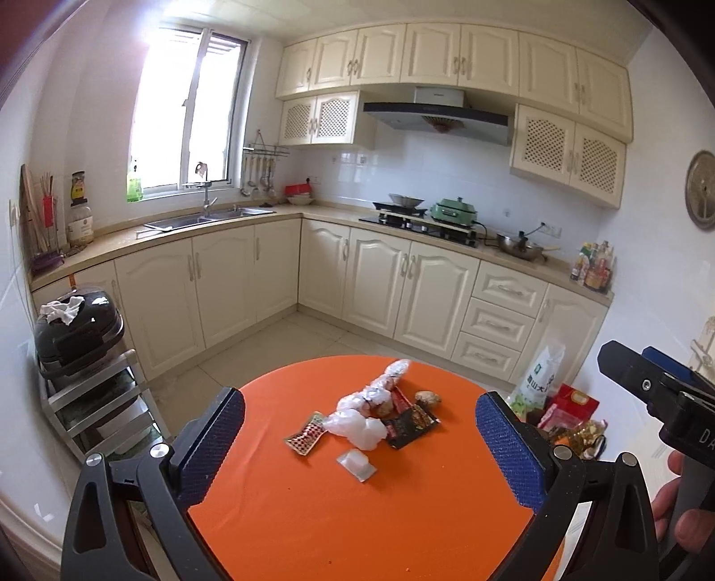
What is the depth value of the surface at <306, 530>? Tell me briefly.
In this image, the depth of the surface at <306, 530> is roughly 8.8 inches.

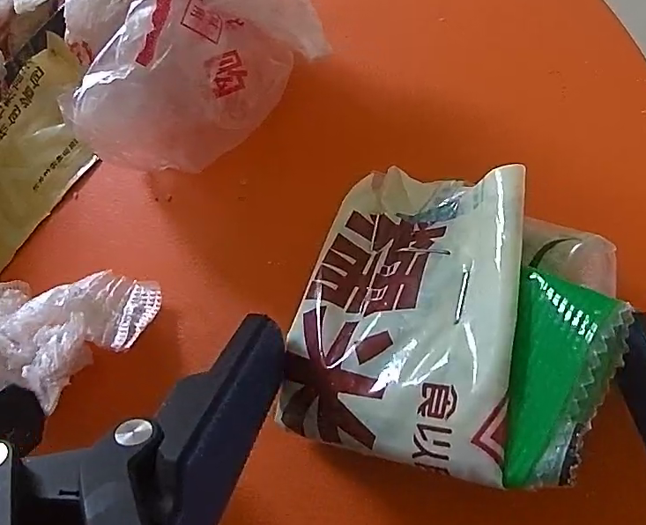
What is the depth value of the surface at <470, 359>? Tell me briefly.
In this image, the depth of the surface at <470, 359> is roughly 3.9 inches.

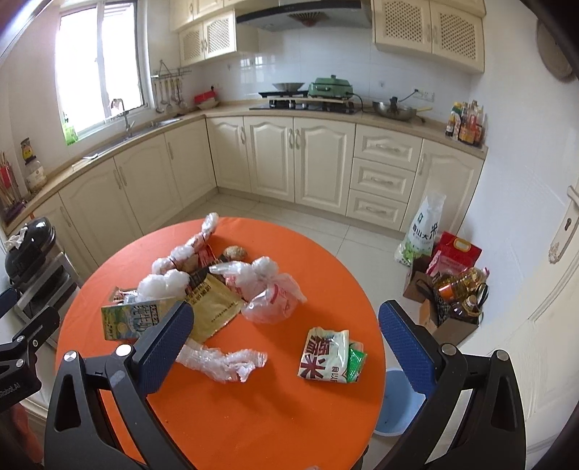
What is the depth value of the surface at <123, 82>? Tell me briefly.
In this image, the depth of the surface at <123, 82> is roughly 47.3 inches.

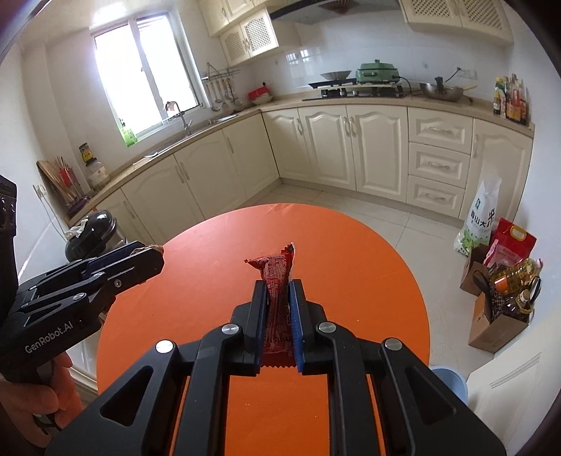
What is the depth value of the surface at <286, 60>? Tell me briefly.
In this image, the depth of the surface at <286, 60> is roughly 63.9 inches.

